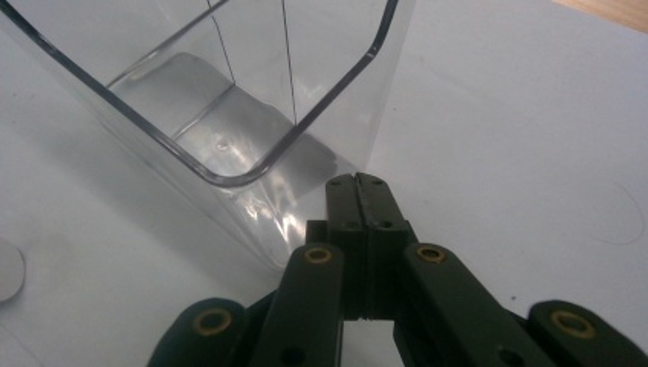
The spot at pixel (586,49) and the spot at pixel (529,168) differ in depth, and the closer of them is the spot at pixel (529,168).
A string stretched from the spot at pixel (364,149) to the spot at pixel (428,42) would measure 0.082 metres.
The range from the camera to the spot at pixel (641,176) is 0.155 metres.
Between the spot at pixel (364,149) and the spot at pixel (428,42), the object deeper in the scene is the spot at pixel (428,42).
